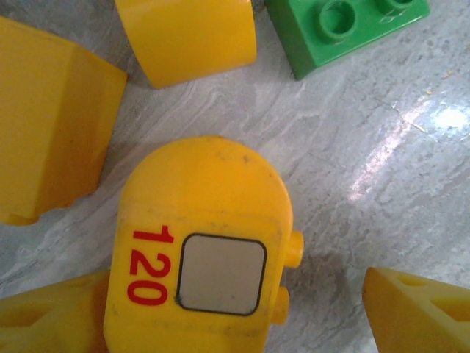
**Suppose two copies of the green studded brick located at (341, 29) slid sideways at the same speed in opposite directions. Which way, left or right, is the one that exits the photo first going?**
right

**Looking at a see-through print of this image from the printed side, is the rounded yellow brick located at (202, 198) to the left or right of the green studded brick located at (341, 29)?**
left

